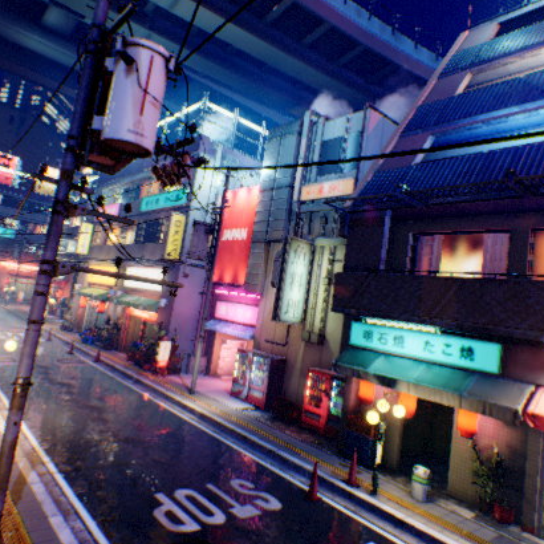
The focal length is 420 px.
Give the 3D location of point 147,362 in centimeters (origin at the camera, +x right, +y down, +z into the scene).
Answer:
(-640, 463, 2190)

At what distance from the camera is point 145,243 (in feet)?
90.3

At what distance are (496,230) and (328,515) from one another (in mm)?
8013

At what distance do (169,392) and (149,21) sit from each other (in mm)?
27687

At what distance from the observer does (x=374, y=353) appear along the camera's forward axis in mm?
12618

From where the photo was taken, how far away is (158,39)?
3178 centimetres

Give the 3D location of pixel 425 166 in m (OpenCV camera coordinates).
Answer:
(4.45, -3.09, 12.34)

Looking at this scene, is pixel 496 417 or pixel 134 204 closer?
pixel 496 417

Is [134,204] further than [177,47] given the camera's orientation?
No

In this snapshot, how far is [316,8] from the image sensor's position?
2885cm

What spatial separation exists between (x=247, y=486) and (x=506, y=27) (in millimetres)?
19477

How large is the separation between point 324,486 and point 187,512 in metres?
3.88

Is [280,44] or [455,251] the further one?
[280,44]

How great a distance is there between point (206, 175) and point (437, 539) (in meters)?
19.1

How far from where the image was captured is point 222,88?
146 ft

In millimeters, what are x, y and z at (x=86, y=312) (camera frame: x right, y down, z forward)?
(-14233, 3044, 32430)

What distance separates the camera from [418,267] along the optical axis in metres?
12.8

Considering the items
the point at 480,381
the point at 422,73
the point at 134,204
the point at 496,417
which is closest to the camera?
the point at 496,417

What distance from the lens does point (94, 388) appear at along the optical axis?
56.6 feet

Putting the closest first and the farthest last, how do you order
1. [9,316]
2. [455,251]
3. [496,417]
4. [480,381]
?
[496,417] < [480,381] < [455,251] < [9,316]

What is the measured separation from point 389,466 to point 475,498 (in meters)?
2.42

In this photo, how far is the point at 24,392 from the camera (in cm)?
621

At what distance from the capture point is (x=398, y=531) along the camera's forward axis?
9.21 m
